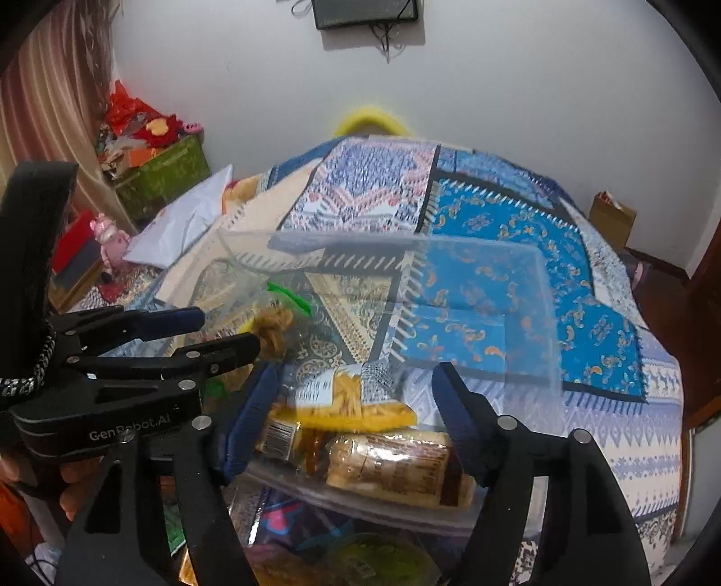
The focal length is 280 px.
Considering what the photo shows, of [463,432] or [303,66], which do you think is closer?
[463,432]

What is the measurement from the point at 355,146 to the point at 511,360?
389 millimetres

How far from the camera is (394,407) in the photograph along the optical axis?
119 mm

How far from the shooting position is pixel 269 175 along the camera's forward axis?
0.578 m

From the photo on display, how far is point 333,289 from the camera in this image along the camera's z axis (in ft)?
0.838

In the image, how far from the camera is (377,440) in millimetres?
120

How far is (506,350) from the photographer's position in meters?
0.188

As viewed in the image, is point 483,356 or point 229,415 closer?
point 229,415

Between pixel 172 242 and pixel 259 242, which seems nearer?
pixel 259 242

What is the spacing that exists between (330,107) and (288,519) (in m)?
1.334

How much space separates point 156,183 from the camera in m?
1.068

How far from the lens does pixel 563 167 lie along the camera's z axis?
2.832ft

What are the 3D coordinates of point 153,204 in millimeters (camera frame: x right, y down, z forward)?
(-1042, -494, 1130)

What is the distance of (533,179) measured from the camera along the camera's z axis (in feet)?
1.387

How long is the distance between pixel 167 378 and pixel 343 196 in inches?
12.17

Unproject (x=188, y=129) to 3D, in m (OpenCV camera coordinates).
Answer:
(-0.929, -0.962, 1.160)

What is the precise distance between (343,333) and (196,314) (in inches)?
4.55

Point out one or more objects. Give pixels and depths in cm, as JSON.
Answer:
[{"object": "gold-wrapped bar", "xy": [396, 464], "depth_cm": 11.2}]
